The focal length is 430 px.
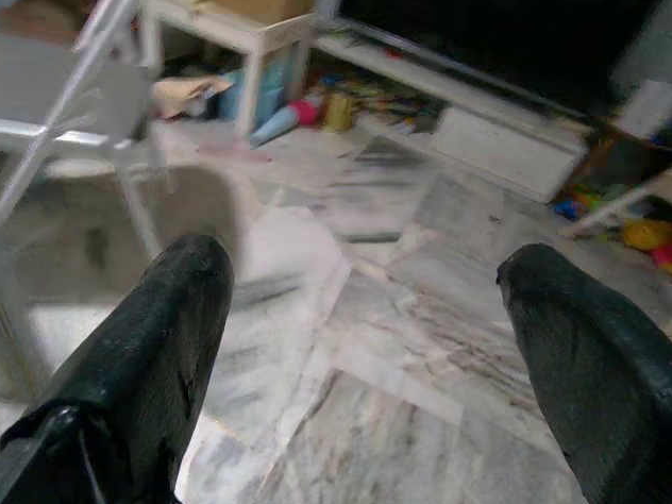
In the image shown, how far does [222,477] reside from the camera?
74.4 centimetres

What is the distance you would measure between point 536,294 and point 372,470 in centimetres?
83.6

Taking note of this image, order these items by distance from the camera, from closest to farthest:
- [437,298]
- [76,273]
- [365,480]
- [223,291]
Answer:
[223,291] < [365,480] < [76,273] < [437,298]

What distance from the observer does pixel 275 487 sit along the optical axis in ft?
2.48

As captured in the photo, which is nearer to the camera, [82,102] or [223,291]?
[223,291]

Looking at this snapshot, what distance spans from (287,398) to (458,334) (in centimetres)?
49.2

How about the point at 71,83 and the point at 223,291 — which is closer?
the point at 223,291

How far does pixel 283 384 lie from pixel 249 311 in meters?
0.20

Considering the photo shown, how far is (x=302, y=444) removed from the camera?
818 mm

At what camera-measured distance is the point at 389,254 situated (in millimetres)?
1298

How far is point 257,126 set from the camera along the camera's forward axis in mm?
1599

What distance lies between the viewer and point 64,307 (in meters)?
0.89

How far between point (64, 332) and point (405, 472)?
717 mm

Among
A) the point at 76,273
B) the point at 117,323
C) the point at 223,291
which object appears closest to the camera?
the point at 117,323

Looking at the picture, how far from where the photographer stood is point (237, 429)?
0.81 metres

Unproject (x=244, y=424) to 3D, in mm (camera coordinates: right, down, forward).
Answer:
(-173, 325, 818)

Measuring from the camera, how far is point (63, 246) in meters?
1.00

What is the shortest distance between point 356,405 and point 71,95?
74.7 cm

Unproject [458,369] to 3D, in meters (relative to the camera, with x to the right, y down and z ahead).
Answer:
(0.294, 0.281, 1.041)

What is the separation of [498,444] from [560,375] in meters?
0.97

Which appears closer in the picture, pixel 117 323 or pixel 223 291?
pixel 117 323

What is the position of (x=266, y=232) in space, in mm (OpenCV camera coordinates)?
(-197, -56, 1228)

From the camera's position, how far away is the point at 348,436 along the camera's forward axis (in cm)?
85.1
